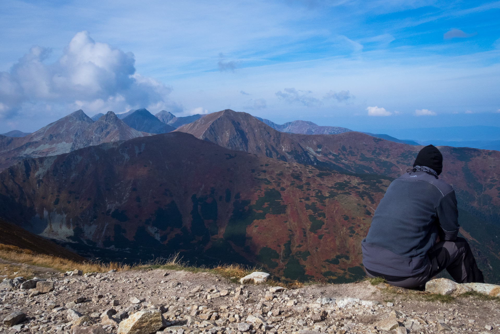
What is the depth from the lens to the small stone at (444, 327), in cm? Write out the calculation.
Edge pixels: (436, 328), (450, 328)
Actual size parallel to the image plane ≈ 22.9 cm
Size in the image = 450 - 436 = 14 px
Focal length ≈ 260 px
Depth = focal length * actual size / size in the image = 260 * 22.9 / 14 = 425.3 cm
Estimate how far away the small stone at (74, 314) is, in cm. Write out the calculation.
Edge pixels: (67, 315), (82, 315)
Actual size parallel to the image plane ≈ 32.7 cm
Size in the image = 82 - 67 = 15 px
Depth = focal length * actual size / size in the image = 260 * 32.7 / 15 = 566.8 cm
